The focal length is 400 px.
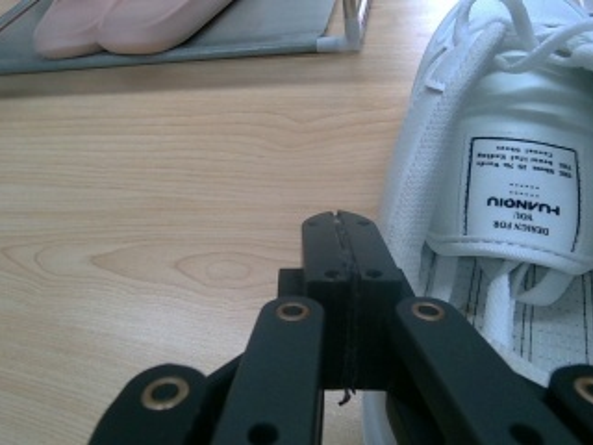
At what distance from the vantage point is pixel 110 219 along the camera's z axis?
0.26 m

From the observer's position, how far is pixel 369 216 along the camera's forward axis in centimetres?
21.8

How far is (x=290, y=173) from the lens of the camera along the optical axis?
0.25 meters

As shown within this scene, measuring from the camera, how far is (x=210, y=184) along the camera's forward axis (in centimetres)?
25.9

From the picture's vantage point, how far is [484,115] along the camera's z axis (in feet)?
0.54

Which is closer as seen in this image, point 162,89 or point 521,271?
point 521,271

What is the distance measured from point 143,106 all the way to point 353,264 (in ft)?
0.99

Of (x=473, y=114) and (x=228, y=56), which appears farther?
(x=228, y=56)

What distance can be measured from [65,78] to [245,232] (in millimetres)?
297

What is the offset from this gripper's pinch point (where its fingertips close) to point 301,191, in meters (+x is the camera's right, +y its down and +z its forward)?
(-0.007, -0.024, 0.126)

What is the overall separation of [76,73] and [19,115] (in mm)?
68

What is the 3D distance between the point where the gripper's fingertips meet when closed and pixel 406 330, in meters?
0.05

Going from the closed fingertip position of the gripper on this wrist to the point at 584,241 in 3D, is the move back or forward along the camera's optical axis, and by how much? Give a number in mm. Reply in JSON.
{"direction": "forward", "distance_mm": 28}

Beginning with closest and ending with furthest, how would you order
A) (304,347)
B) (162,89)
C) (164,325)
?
(304,347)
(164,325)
(162,89)

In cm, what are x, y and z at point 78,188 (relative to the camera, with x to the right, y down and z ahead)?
(-15.3, -2.4, 28.4)

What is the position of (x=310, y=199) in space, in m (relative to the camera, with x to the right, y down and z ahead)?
(0.008, -0.013, 0.233)

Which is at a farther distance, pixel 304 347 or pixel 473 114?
pixel 473 114

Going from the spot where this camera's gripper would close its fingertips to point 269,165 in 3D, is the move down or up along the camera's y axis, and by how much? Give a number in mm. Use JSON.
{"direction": "up", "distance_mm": 42}

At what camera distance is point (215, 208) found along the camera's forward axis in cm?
24.5

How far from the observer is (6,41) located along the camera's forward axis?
47.8 centimetres

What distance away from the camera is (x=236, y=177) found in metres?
0.26

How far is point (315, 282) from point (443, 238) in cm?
9.5

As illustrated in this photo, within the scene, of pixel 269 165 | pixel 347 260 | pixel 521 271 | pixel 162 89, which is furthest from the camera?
pixel 162 89

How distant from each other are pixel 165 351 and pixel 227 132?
159 mm

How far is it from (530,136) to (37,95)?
418 mm

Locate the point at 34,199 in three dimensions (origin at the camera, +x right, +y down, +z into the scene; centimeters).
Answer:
(-18.6, -1.6, 28.6)

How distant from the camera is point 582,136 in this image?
0.15 metres
